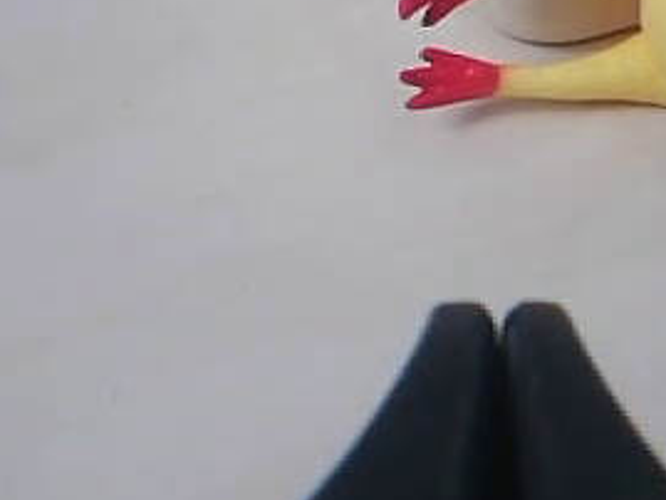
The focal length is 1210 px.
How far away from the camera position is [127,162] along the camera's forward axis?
1.788 ft

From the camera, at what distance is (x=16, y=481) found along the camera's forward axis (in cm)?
45.9

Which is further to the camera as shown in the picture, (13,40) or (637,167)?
(13,40)

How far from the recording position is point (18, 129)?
1.876 feet

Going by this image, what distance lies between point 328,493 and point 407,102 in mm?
424

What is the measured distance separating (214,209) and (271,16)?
0.119 metres

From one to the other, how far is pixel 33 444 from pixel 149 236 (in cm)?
9.3

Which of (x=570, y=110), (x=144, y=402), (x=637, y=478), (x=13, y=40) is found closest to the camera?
(x=637, y=478)

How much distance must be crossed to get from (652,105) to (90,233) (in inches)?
9.43

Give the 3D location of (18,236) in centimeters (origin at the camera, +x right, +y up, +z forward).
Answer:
(-12.8, 0.7, 53.1)

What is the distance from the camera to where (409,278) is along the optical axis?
477mm

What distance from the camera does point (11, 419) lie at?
1.562ft

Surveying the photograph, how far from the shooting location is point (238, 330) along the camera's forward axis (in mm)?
479

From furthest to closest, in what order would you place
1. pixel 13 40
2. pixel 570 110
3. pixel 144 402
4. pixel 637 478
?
1. pixel 13 40
2. pixel 570 110
3. pixel 144 402
4. pixel 637 478

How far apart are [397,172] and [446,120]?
34mm

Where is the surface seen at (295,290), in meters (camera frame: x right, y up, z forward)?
(-0.014, -0.015, 0.485)

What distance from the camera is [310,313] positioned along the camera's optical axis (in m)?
0.477

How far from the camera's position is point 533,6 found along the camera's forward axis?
1.688ft

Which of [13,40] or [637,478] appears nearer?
[637,478]

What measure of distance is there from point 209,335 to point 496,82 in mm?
151

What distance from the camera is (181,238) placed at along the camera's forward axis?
512 millimetres

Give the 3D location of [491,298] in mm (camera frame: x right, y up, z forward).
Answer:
(60, -18, 464)

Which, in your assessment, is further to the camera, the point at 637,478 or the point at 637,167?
the point at 637,167
